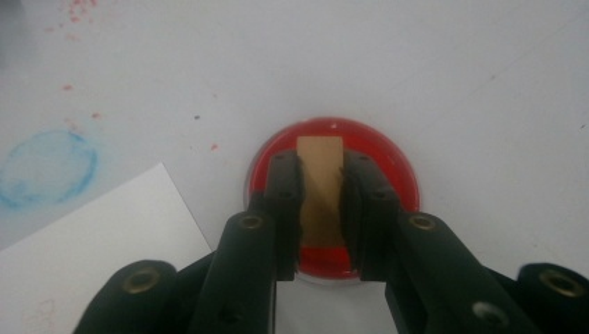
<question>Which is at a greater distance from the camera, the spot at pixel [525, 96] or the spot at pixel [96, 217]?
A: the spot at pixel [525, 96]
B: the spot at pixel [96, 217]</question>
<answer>A</answer>
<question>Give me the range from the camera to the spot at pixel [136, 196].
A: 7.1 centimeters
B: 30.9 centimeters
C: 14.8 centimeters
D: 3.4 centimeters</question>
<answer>C</answer>
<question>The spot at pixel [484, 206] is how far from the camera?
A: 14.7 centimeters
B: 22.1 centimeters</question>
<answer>A</answer>
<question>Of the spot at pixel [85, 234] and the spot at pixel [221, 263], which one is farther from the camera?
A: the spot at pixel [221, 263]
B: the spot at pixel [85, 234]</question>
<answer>B</answer>
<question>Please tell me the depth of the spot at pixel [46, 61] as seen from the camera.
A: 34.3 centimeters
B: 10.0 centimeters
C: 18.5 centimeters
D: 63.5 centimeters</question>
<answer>C</answer>
